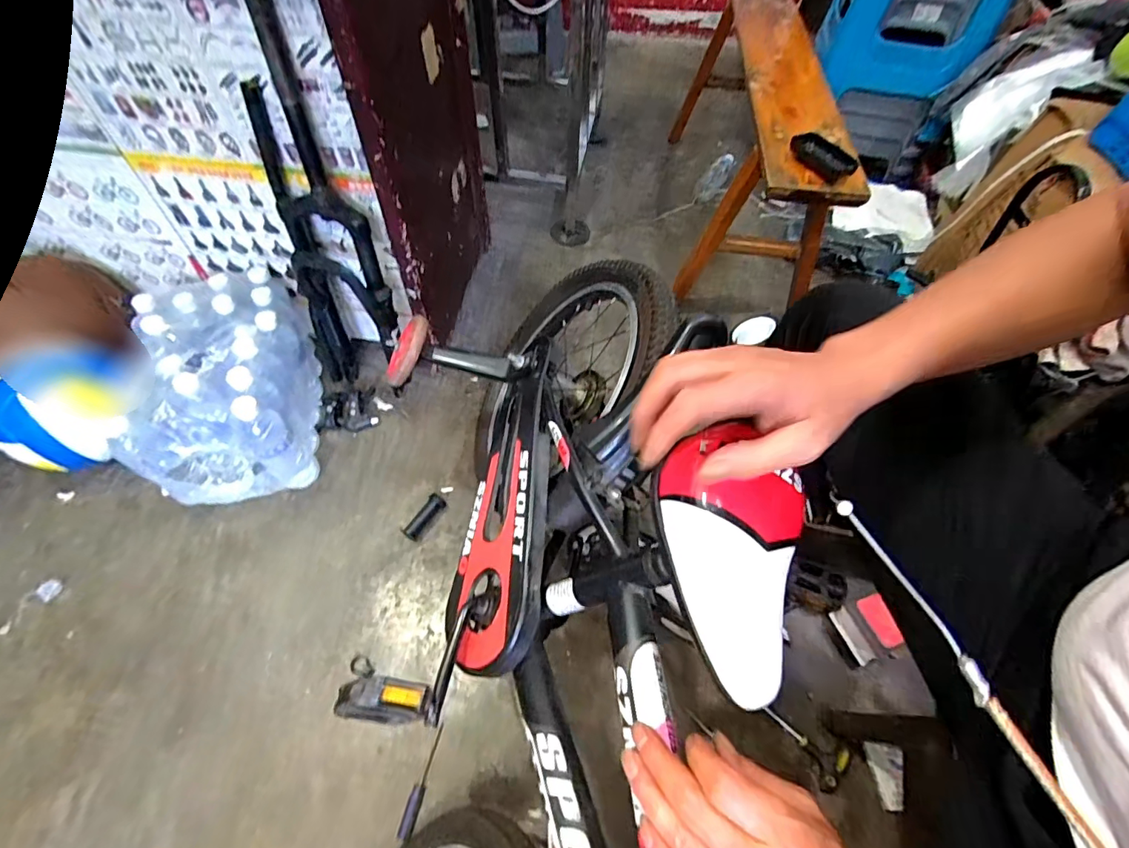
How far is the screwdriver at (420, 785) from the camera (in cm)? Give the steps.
Edges: (441, 722), (401, 843)
True span across the view ~ 17.1 cm
Apparent span = sqrt((441 - 401)**2 + (843 - 722)**2) = 127 px
Focal length ~ 490 px
Distance = focal length * true span / apparent span = 490 * 17.1 / 127 = 66.0 cm
